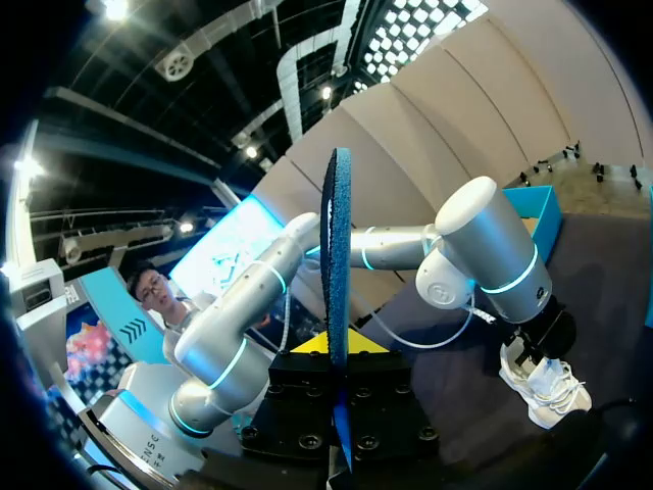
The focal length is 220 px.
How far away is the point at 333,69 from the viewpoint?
14.639ft

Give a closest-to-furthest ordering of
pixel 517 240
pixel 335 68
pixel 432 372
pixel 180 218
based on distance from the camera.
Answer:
pixel 517 240
pixel 432 372
pixel 335 68
pixel 180 218

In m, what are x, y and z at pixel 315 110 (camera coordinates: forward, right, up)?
(5.460, -0.760, 4.229)

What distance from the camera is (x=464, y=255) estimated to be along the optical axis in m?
0.216

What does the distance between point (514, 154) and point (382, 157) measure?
1.688 meters

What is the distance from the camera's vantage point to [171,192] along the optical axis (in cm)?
418.3

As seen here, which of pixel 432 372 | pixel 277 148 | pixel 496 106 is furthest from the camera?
pixel 277 148

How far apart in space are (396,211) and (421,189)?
32.2cm

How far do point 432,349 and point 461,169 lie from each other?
2.159m

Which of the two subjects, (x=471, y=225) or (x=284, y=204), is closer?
(x=471, y=225)

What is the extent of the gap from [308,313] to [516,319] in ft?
7.376

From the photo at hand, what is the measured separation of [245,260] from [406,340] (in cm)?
144.9

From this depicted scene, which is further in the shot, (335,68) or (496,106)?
(335,68)

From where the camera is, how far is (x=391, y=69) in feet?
12.426

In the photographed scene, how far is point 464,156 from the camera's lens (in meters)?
1.948

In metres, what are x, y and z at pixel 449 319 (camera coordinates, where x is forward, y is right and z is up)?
(0.622, 0.358, -0.224)

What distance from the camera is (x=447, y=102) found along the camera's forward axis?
5.507 feet

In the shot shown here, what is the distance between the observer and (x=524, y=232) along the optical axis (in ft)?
0.580

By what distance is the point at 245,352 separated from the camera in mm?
313

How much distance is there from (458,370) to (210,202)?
7.014 meters

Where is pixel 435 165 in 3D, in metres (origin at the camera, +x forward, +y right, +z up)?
(1.878, 0.937, 0.849)

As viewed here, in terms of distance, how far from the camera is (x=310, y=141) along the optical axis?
1.732 metres

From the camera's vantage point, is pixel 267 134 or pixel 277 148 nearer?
pixel 267 134
